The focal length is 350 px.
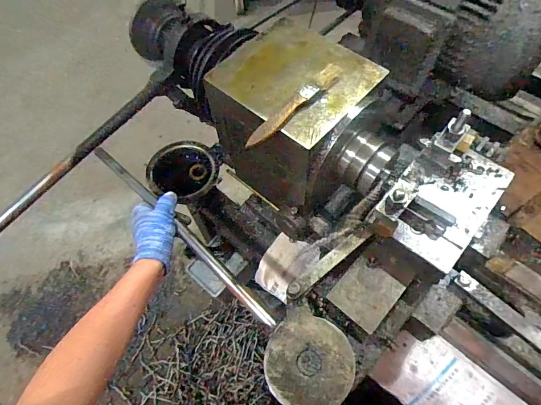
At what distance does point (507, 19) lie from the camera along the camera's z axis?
521mm

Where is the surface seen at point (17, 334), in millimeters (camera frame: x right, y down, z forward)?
(-895, 468, 1254)

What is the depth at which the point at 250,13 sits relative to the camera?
2283mm

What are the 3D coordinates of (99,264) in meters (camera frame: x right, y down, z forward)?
(-0.680, 0.246, 1.411)

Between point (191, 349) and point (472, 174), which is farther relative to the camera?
point (191, 349)

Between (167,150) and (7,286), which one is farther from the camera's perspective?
(7,286)

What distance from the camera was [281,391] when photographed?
388mm

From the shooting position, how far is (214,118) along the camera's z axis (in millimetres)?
510

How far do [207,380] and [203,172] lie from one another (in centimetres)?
78.6

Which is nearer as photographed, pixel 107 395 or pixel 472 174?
pixel 472 174

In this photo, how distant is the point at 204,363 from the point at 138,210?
0.850m

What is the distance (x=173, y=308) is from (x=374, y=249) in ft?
3.433

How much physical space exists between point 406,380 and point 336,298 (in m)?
0.202

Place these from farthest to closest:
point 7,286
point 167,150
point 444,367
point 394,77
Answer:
point 7,286 > point 167,150 > point 394,77 > point 444,367

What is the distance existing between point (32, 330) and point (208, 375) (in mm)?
689

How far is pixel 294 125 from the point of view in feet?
1.310

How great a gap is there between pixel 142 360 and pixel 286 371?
1021mm

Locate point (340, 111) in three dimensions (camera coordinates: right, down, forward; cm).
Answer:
(8.0, -10.4, 40.5)

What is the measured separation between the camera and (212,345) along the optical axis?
1.208m

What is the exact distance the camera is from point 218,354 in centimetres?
118.5

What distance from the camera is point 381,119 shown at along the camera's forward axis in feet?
2.156

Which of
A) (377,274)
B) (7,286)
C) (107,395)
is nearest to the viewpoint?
(377,274)

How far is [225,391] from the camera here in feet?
3.630
